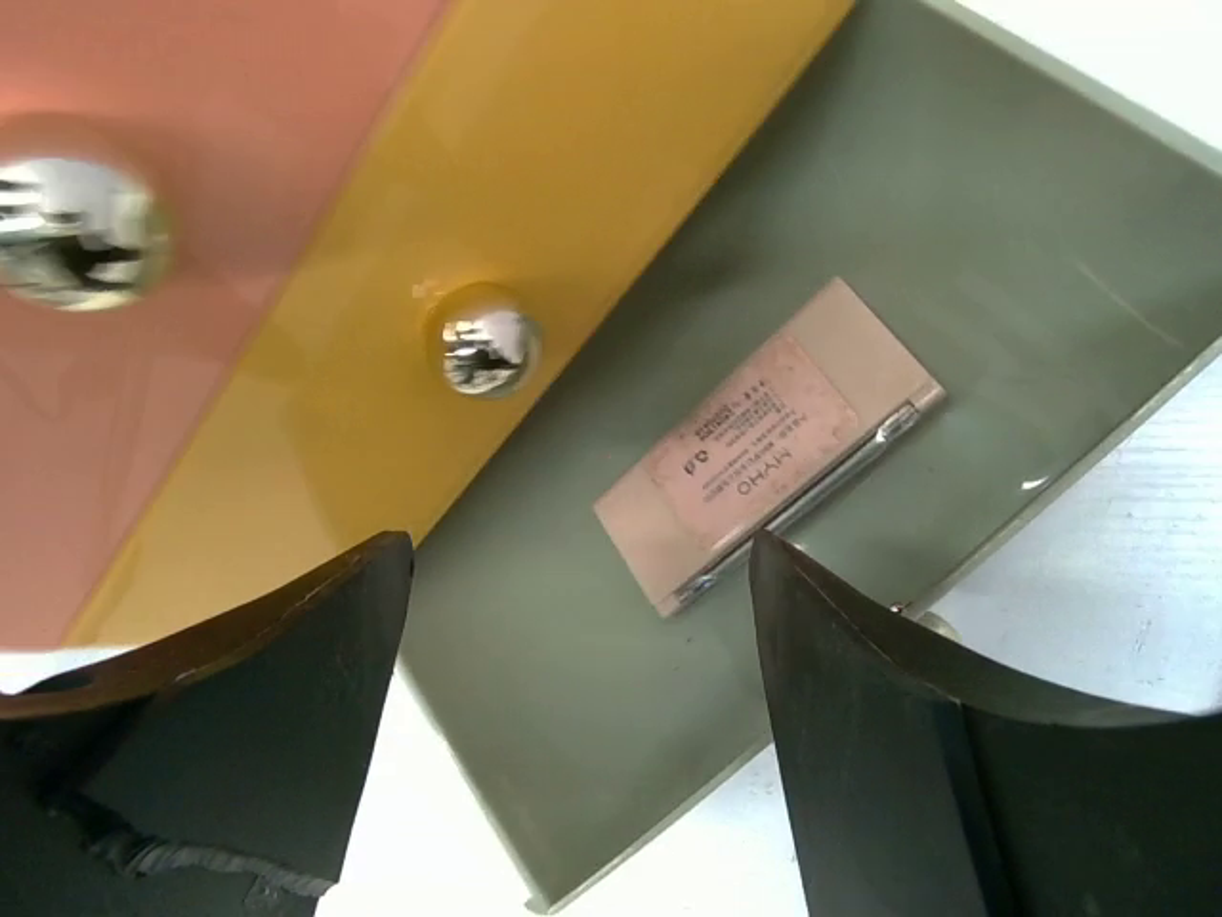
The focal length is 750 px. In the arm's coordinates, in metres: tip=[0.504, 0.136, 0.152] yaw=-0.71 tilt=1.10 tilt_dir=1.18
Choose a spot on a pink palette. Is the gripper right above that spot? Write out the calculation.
Pink palette: pixel (770, 446)
Spot straight below the gripper: (745, 557)
Error right in the image ≈ 0.010 m
Error up in the image ≈ 0.032 m
Image right, in the arm's axes = (cos(yaw), sin(yaw)) = (cos(-0.71), sin(-0.71)) = (0.758, -0.652)
Image up, in the arm's axes = (-sin(yaw), cos(yaw)) = (0.652, 0.758)
Move = error right × image right + error up × image up = 0.010 × (0.758, -0.652) + 0.032 × (0.652, 0.758) = (0.028, 0.018) m
New position = tip + move = (0.504, 0.136) + (0.028, 0.018) = (0.532, 0.154) m
Length of the move = √(0.028² + 0.018²) = 0.033 m
Lined up (within 0.02 m)? 0.033 ≥ 0.02, so no
